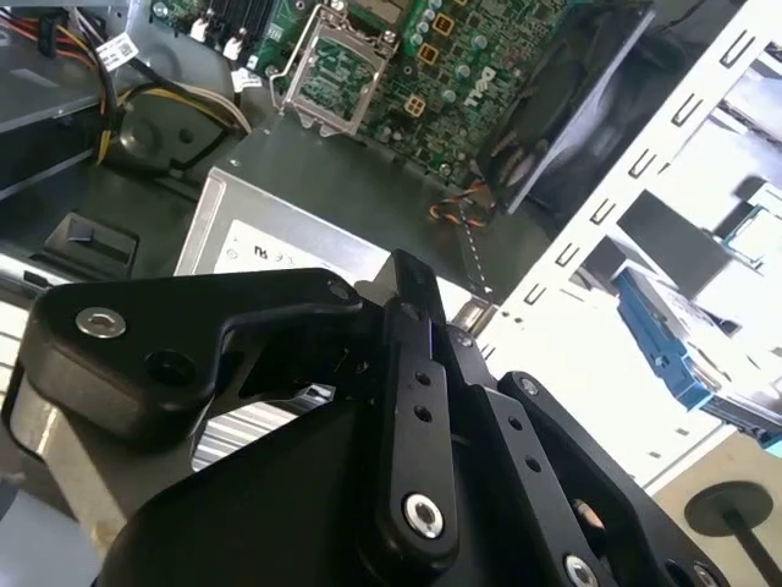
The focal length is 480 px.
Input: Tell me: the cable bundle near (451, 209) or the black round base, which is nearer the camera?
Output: The cable bundle.
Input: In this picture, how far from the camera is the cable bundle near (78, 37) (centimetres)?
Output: About 28.0 cm.
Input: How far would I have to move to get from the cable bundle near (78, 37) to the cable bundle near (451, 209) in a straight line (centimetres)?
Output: About 24.2 cm.
